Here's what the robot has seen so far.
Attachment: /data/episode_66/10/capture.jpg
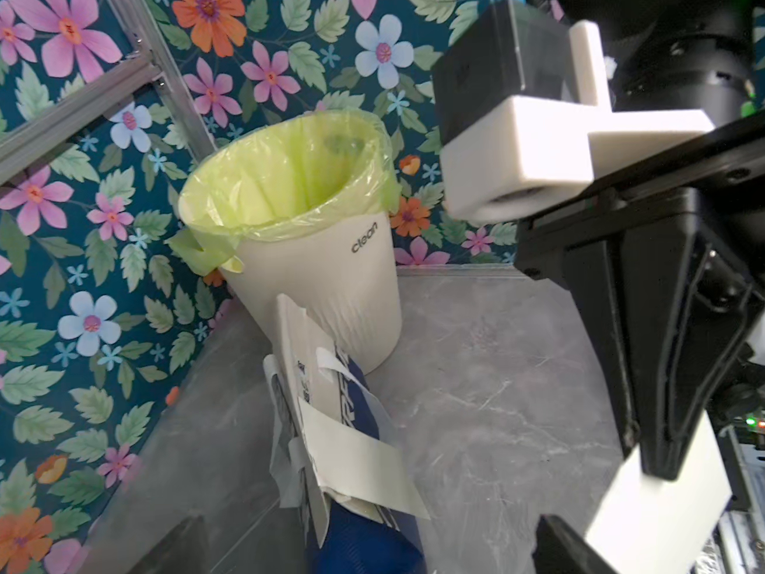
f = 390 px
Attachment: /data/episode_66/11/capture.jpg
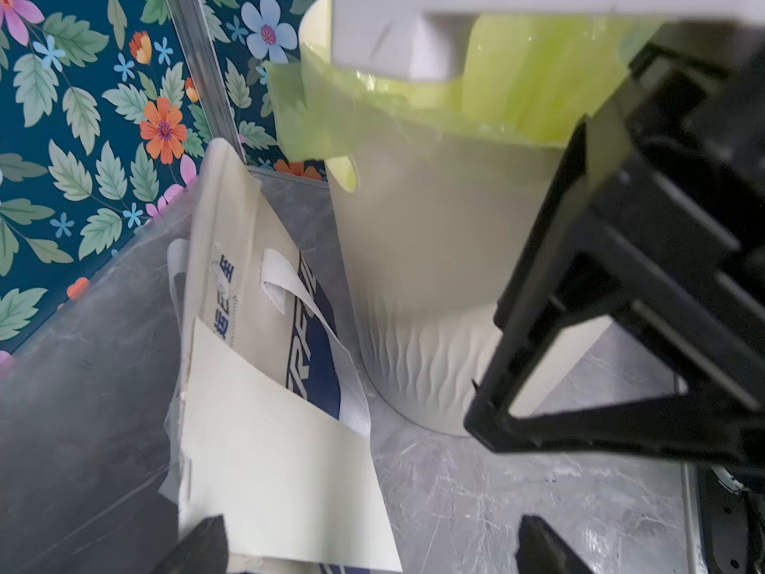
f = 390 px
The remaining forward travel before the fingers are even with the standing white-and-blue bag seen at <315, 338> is 16.7 cm.
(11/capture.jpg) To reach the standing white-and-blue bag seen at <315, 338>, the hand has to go left.
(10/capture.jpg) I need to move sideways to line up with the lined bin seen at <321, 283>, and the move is 6.9 cm to the left.
